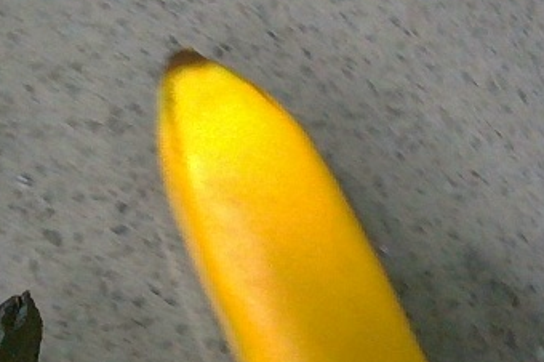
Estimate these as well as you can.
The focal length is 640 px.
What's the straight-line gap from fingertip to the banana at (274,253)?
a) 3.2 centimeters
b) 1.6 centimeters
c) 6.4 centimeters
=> b)
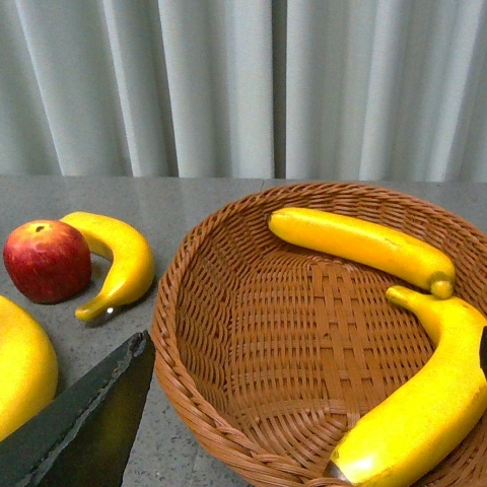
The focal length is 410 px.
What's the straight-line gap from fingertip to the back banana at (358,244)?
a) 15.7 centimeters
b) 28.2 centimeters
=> b)
